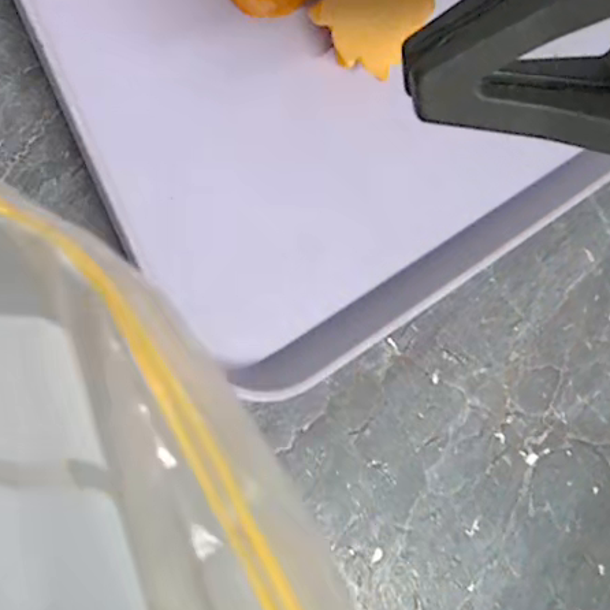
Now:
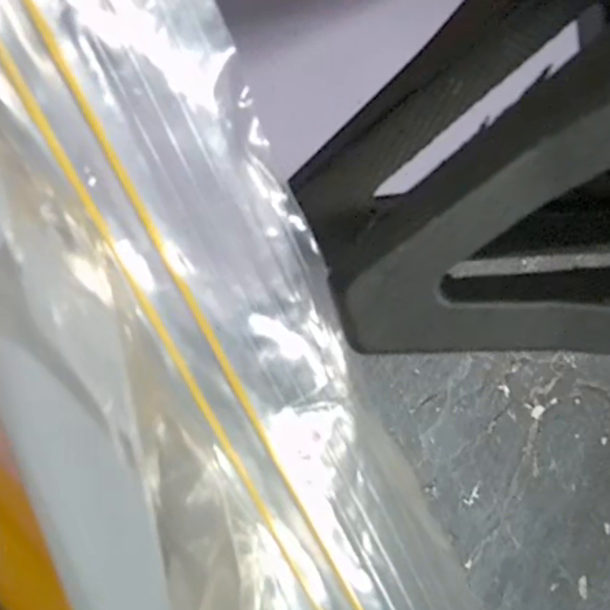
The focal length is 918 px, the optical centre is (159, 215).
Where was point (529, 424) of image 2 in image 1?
[524, 469]
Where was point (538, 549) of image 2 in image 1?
[535, 580]
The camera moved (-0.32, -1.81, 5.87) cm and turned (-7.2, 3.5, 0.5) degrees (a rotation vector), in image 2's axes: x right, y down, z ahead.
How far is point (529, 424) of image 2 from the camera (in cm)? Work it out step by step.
In image 1: (524, 469)
Lens distortion: small, but non-square pixels can throw off triangulation
Depth ≈ 27.1 cm
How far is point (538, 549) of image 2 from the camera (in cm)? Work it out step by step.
In image 1: (535, 580)
Lens distortion: small, but non-square pixels can throw off triangulation
Depth ≈ 27.1 cm
